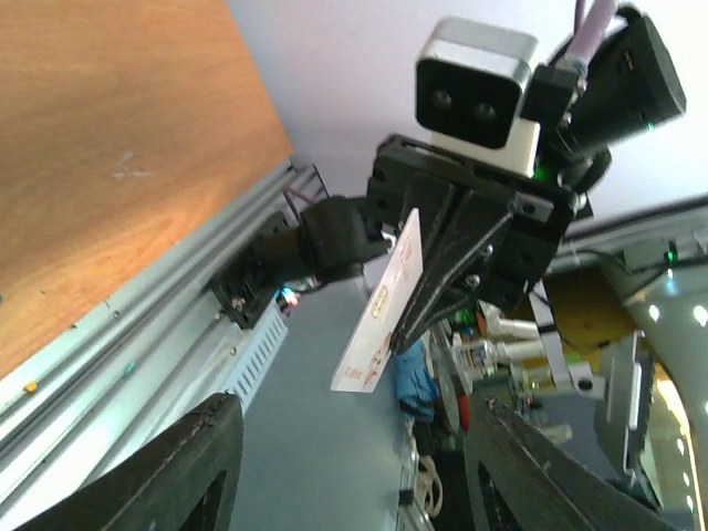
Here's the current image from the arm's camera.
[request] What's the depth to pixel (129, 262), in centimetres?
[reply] 34.0 centimetres
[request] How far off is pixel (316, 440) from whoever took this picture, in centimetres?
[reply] 52.6 centimetres
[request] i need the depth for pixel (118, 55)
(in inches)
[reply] 15.3 inches
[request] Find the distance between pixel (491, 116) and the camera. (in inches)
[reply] 6.7 inches
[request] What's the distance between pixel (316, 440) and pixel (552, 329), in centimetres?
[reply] 47.7 centimetres
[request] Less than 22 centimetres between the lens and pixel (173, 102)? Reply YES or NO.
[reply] NO
